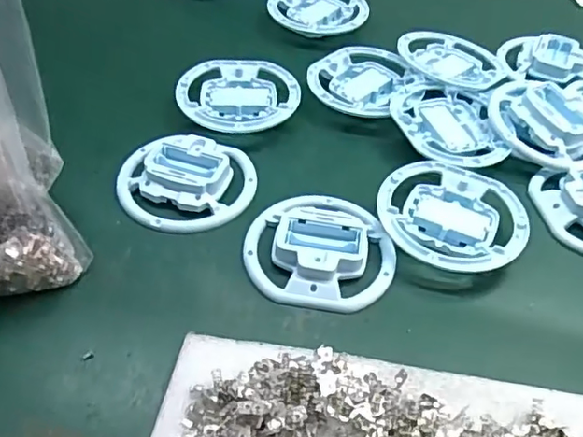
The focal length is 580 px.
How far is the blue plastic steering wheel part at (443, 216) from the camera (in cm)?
42.2
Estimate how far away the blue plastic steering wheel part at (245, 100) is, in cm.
51.0
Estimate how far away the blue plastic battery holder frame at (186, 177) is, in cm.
43.5
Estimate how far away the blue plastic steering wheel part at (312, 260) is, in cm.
40.2
